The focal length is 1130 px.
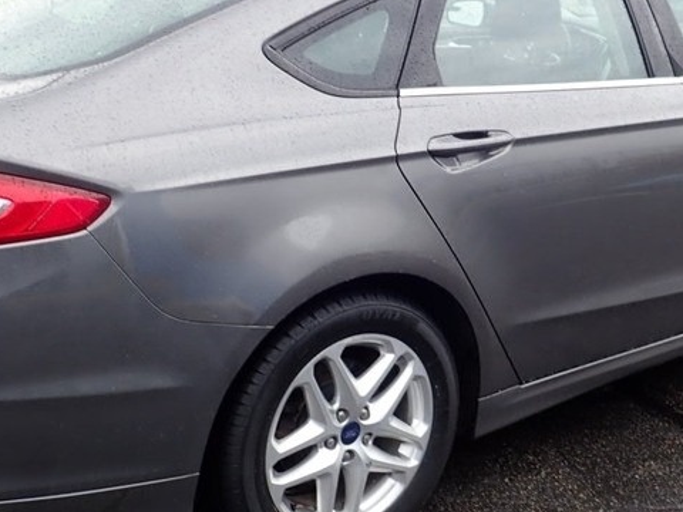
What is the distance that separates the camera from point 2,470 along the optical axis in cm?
238

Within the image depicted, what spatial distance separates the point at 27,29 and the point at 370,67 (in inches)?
38.6

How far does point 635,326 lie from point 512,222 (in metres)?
0.69

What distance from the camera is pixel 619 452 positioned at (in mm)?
3574

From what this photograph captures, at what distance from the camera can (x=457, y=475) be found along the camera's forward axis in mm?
3428

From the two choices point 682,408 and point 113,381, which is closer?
point 113,381

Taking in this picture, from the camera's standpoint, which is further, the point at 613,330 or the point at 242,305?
the point at 613,330

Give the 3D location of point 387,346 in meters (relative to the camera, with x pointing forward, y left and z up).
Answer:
(2.82, -0.12, -0.22)

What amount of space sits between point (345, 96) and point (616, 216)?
3.13 feet

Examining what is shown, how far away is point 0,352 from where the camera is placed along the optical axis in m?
2.28

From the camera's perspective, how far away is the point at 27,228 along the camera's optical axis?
227 centimetres

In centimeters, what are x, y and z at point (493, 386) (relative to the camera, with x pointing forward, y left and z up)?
(310, -41, -35)

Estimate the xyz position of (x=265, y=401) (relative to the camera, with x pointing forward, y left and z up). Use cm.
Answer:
(260, 17, -33)

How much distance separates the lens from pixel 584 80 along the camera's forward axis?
325cm

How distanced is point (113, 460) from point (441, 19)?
1.41m

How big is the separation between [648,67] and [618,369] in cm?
92

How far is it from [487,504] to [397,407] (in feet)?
1.76

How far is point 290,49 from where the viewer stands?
2.74 meters

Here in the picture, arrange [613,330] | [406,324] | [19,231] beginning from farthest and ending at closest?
[613,330], [406,324], [19,231]

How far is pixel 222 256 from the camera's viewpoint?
8.03 ft

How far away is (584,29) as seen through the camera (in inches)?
132

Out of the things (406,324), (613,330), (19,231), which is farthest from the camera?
(613,330)

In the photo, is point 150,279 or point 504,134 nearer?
point 150,279
